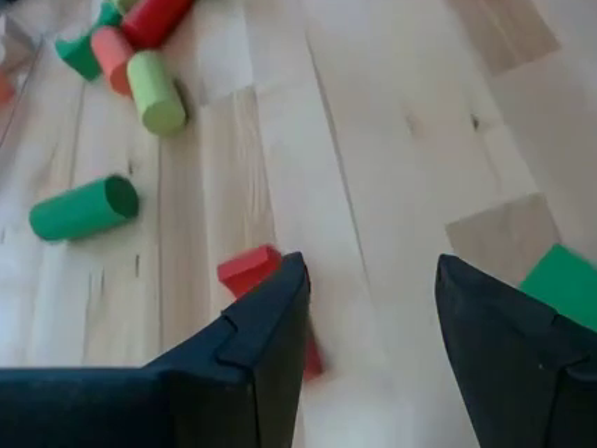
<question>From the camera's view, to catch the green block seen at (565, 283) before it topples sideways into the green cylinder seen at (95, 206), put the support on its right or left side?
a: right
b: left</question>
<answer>b</answer>
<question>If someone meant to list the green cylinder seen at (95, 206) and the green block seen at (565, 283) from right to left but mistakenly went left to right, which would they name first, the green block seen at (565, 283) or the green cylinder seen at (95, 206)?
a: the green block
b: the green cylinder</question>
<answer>b</answer>
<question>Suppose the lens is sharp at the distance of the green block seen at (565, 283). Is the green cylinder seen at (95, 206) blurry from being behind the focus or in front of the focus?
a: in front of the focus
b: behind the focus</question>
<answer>b</answer>
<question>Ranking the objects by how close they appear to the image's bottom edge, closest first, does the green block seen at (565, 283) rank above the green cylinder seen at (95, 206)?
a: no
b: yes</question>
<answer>b</answer>
